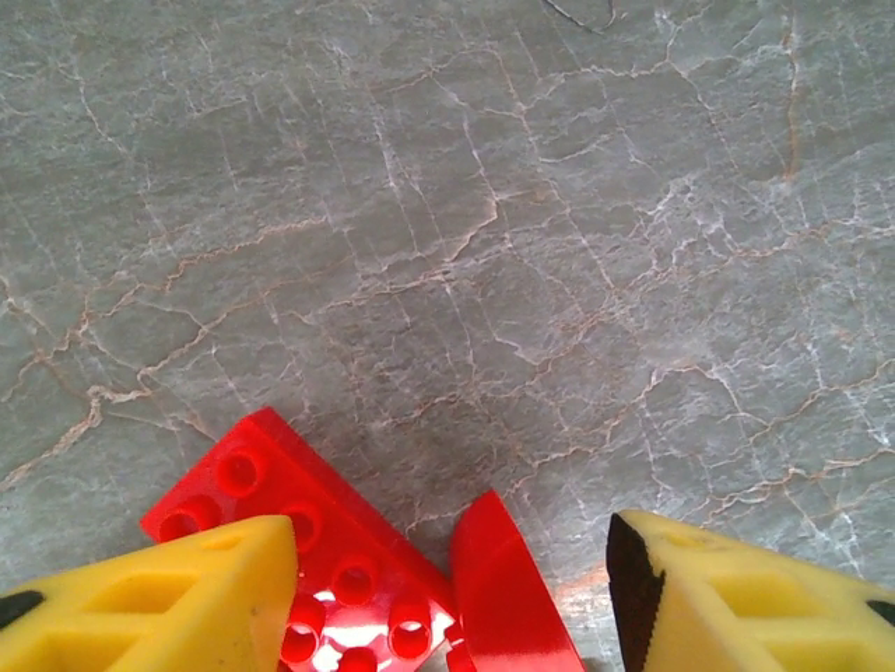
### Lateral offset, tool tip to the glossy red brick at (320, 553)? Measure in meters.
The arm's lateral step to align the jaws with the glossy red brick at (320, 553) is 0.026 meters to the left.

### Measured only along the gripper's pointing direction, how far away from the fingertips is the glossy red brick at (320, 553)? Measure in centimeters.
Along where the gripper points, the separation between its tips and the glossy red brick at (320, 553) is 1.2 centimeters.

